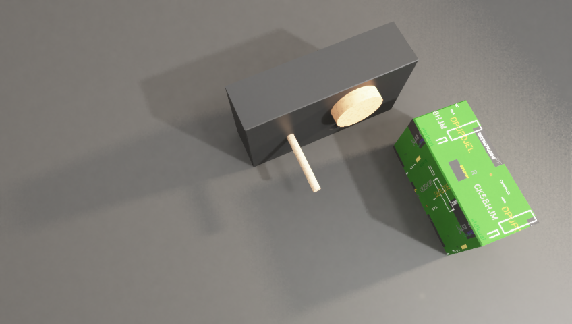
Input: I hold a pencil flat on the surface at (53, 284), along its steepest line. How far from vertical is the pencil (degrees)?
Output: Approximately 90°
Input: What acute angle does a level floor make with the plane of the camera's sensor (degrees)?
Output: Approximately 20°
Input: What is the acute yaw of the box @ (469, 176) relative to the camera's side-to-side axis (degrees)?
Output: Approximately 69°
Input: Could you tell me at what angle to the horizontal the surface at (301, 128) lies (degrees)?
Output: Approximately 90°
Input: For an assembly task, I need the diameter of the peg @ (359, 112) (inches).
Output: Approximately 1.3 in
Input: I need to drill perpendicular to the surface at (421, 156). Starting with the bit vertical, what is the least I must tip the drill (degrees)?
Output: Approximately 90°
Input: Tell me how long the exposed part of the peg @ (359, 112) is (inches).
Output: Approximately 0.3 in
